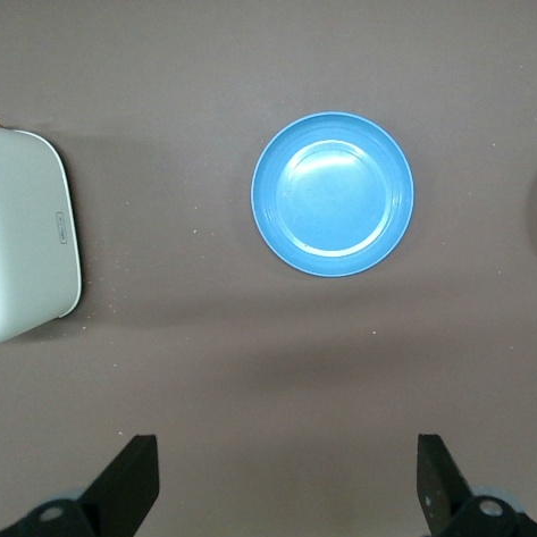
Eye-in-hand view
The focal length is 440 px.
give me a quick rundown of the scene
A blue plate with nothing on it sits on a grey-brown surface dotted with small pale specks. A pale, smooth-sided appliance is partly in view at the left edge. Two black gripper fingers show at the bottom corners.

tell me up or down in the wrist image to point at the blue plate at [333, 193]
up

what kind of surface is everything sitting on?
It's a plain, smooth grey-brown surface with some small light crumbs or specks on it.

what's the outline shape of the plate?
round, a circle

Please find the distance between the toaster at [13, 250] and the gripper's fingertips. In centimetres, please. A rough figure will do.
40

In this picture, the blue plate at [333, 193] is left of the gripper or right?
right

